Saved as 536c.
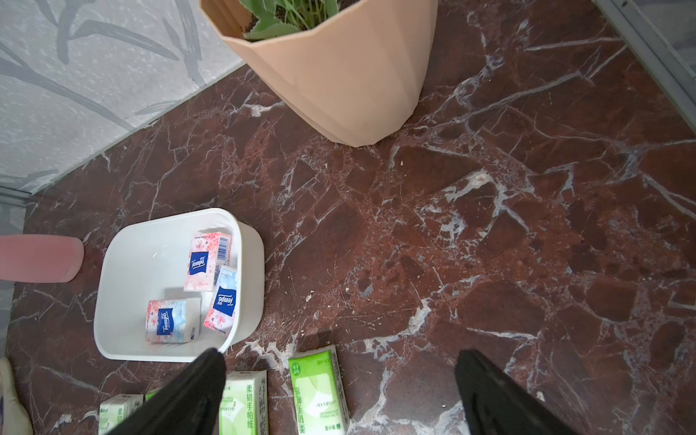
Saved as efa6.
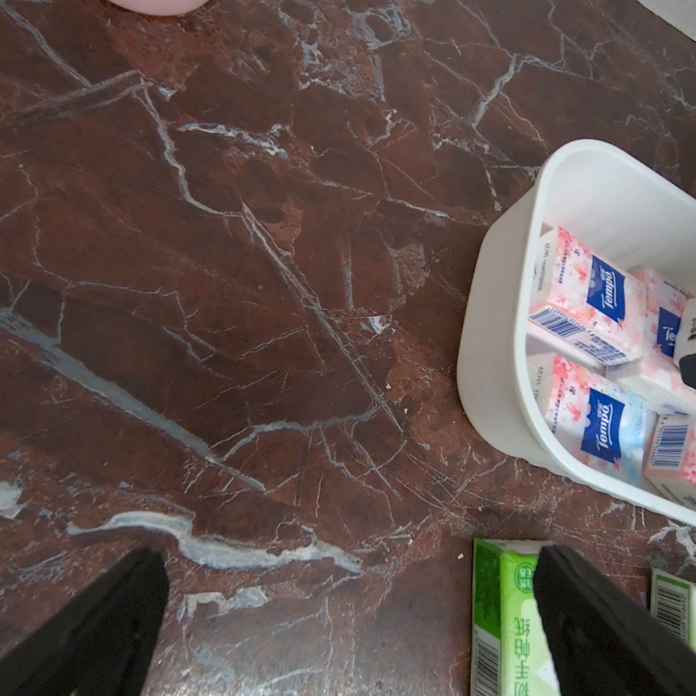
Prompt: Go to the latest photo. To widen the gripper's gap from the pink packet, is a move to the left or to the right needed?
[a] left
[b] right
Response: [a] left

